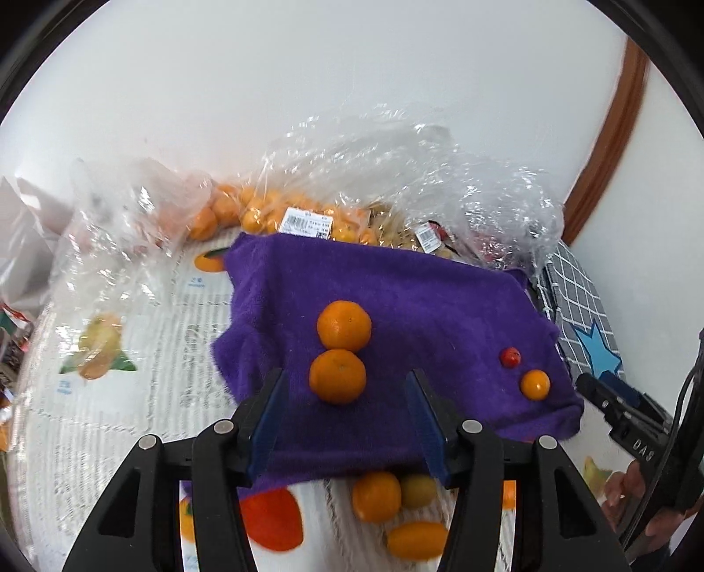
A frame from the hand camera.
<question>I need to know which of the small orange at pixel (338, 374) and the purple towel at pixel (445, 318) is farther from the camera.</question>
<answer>purple towel</answer>
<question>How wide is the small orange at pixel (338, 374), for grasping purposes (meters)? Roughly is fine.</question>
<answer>0.04</answer>
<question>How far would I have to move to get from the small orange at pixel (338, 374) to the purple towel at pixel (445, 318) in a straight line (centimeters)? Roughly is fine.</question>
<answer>16</answer>
